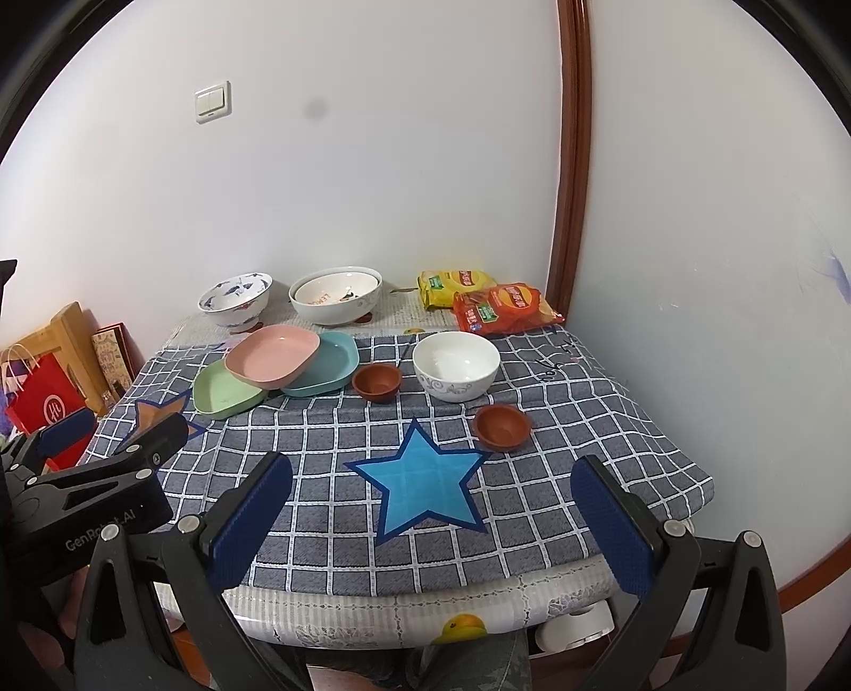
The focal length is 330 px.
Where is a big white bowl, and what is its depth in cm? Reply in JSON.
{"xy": [336, 294], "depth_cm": 71.3}
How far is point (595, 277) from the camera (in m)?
0.67
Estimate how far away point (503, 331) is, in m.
0.58
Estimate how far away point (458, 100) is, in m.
0.54
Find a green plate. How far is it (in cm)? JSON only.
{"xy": [226, 395], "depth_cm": 46.6}
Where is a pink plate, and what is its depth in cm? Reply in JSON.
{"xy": [273, 354], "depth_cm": 49.6}
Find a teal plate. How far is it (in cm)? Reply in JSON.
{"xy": [327, 367], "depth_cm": 52.8}
